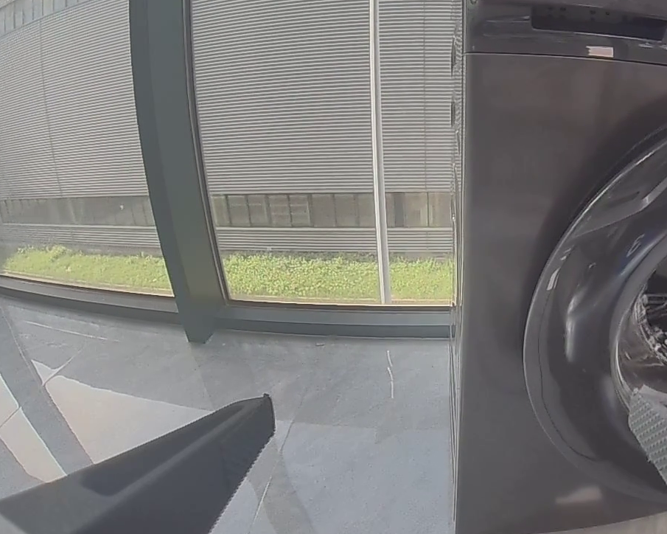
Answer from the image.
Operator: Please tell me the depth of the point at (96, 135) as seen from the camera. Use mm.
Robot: ~1095 mm
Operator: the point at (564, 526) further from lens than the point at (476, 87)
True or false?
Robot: True
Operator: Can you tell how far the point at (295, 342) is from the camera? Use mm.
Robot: ~1098 mm
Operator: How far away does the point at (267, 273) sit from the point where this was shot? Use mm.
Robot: ~1149 mm
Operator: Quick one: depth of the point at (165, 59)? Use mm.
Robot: ~853 mm
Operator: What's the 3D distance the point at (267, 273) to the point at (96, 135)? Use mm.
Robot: ~679 mm
